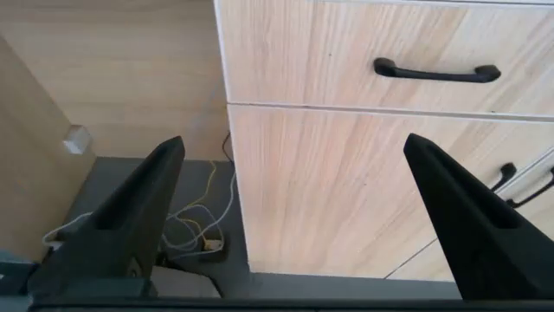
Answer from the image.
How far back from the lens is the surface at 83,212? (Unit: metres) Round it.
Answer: Approximately 1.10 m.
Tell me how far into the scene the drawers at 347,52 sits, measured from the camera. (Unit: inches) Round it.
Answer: 12 in from the camera.
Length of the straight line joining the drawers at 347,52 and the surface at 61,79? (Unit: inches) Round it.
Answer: ~38 in
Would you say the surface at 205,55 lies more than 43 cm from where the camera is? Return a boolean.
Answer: True
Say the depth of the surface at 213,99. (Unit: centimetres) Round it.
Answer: It's about 93 cm away.
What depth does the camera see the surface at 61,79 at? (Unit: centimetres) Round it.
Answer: 88 cm or so.
